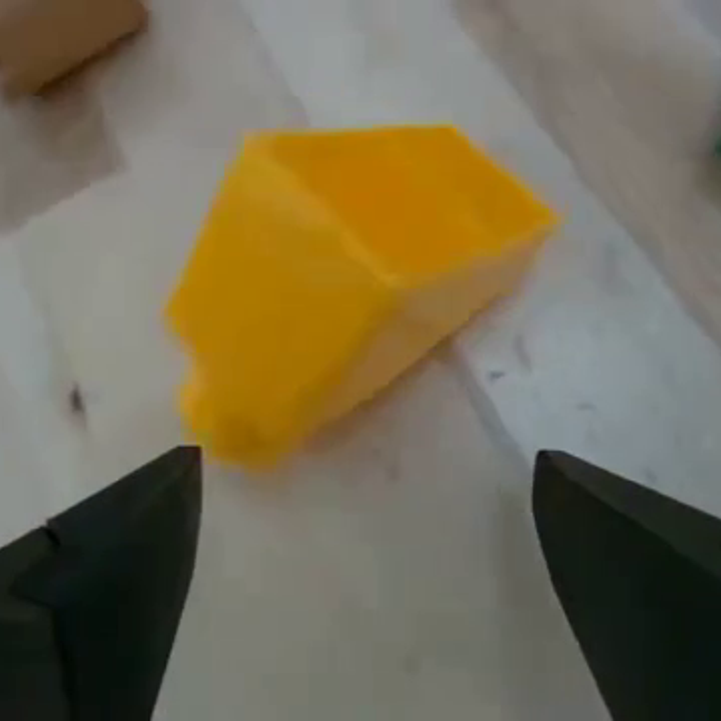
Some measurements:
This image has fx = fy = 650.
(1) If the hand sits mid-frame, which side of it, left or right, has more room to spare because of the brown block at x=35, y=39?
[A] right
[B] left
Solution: [A] right
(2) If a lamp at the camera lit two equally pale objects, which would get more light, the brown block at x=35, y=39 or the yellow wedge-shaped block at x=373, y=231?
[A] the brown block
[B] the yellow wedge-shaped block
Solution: [B] the yellow wedge-shaped block
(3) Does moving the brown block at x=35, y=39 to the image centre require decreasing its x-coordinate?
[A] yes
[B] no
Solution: [B] no
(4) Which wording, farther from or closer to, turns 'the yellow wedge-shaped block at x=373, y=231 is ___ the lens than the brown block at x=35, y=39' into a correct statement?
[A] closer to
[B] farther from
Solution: [A] closer to
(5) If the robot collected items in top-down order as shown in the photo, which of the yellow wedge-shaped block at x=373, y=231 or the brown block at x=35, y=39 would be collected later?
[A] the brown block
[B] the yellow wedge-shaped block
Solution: [B] the yellow wedge-shaped block
